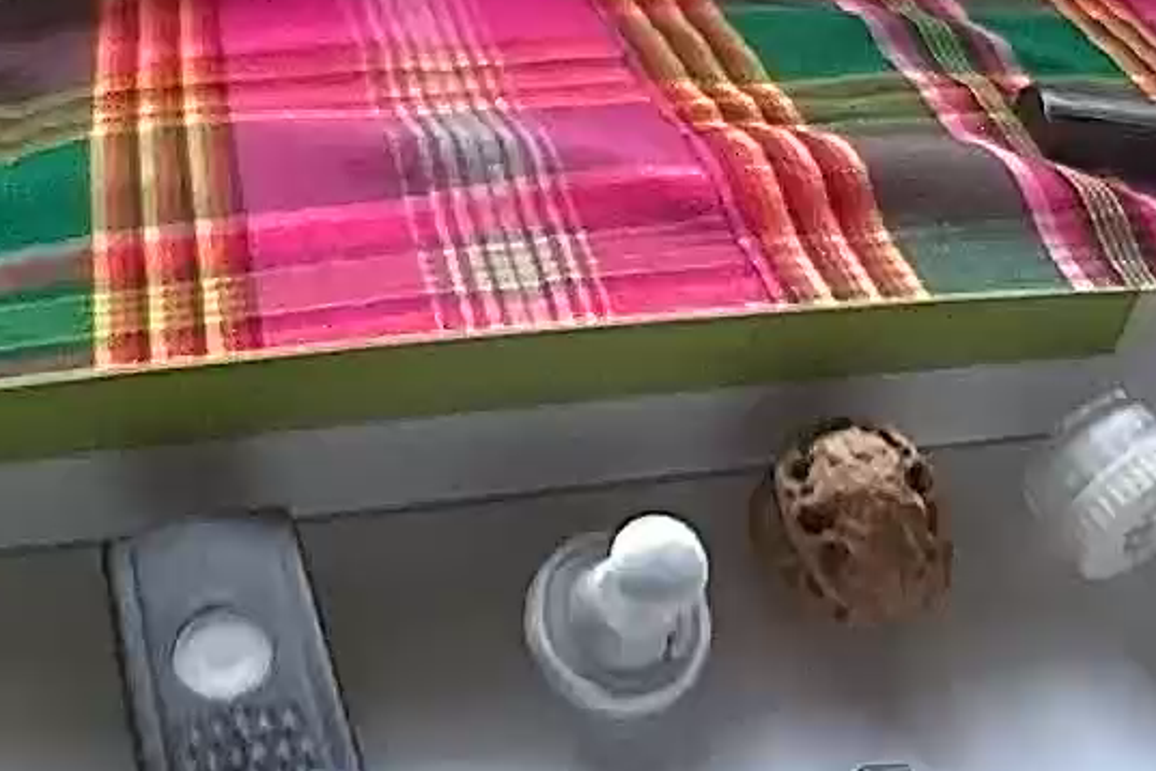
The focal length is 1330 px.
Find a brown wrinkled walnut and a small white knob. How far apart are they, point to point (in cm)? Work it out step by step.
Brown wrinkled walnut: at (851, 517), depth ≈ 18.2 cm
Small white knob: at (621, 621), depth ≈ 17.2 cm
Offset across the image ≈ 3.5 cm
Depth offset = 18.2 - 17.2 = 1.0 cm
Straight-line distance = √(offset across the image² + depth offset²) = √(3.5² + 1.0²) = 3.6 cm
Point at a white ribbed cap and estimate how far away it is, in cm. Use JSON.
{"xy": [1116, 485], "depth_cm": 19.3}
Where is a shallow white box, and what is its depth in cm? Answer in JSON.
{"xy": [524, 384], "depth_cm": 19.1}
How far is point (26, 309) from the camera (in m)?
0.23
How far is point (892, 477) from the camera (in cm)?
18.4
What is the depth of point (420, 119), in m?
0.28
